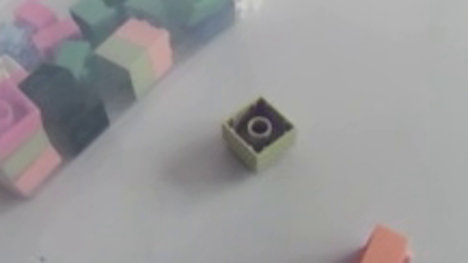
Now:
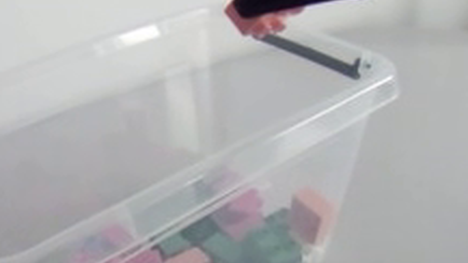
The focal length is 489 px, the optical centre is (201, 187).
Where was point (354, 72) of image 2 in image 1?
out of view
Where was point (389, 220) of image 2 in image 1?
out of view
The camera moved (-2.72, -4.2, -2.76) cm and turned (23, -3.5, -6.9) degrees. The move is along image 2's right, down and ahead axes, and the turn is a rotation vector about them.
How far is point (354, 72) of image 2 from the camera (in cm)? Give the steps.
In image 1: out of view, so can't triangulate
Estimated depth ≈ 32.5 cm
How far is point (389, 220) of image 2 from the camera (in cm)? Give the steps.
In image 1: out of view, so can't triangulate
Estimated depth ≈ 43.7 cm
